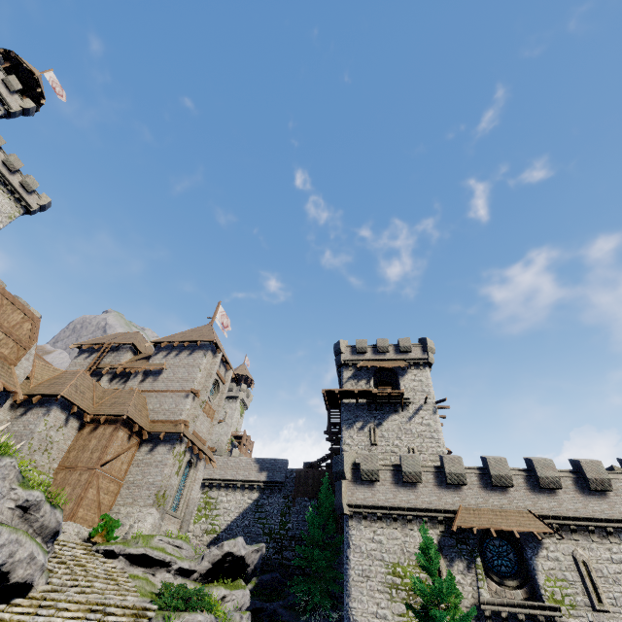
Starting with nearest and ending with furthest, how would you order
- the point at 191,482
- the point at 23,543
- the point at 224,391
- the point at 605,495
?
1. the point at 23,543
2. the point at 605,495
3. the point at 191,482
4. the point at 224,391

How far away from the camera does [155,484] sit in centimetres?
2228

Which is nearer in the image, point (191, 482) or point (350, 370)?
point (191, 482)

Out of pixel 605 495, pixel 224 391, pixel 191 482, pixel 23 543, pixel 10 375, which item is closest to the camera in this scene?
pixel 23 543

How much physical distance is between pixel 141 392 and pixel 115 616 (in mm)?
18981

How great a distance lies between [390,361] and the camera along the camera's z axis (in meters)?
36.2

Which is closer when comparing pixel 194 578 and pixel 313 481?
pixel 194 578

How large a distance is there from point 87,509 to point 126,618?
453 inches

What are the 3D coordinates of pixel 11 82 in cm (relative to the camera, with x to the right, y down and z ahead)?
(-3775, -2882, 3916)

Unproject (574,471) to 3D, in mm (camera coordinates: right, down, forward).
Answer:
(18347, 11184, 21625)

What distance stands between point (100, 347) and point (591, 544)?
4301 cm

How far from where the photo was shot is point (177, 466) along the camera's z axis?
23.8m

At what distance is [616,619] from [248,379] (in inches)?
2756

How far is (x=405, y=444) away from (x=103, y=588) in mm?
24269

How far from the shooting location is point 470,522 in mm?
20000

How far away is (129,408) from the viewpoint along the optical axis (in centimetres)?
2350

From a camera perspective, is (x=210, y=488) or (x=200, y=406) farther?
(x=210, y=488)

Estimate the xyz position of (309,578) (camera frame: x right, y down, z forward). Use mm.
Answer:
(-122, 22465, 26094)

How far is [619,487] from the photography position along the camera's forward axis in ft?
67.7

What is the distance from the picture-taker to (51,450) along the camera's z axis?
20.6 metres

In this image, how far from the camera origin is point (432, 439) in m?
29.9

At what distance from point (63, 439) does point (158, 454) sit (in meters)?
6.26

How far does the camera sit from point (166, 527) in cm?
2225
